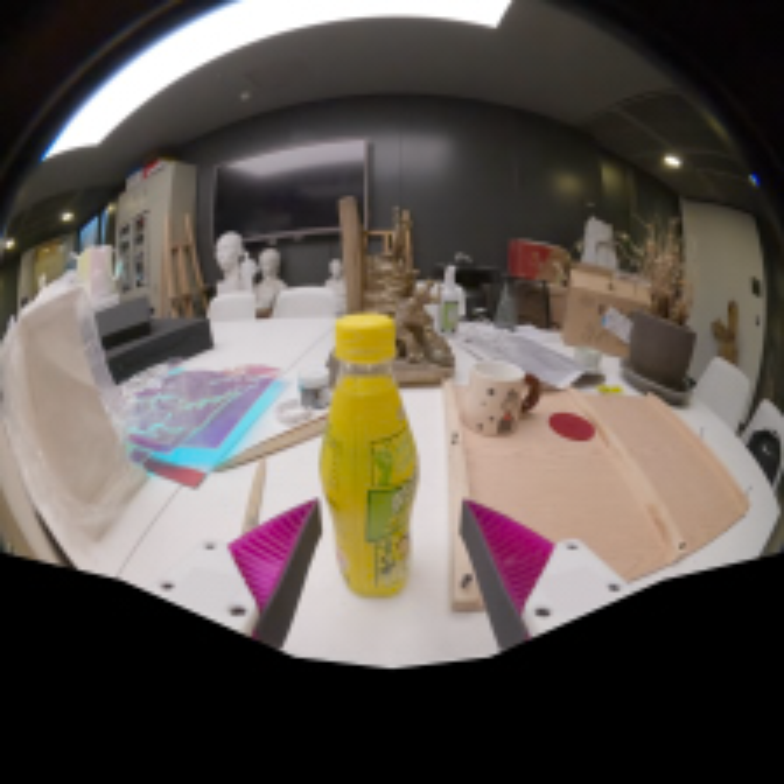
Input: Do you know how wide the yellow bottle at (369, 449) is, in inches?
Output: 2.0in
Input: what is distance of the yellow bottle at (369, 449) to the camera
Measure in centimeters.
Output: 15.7cm
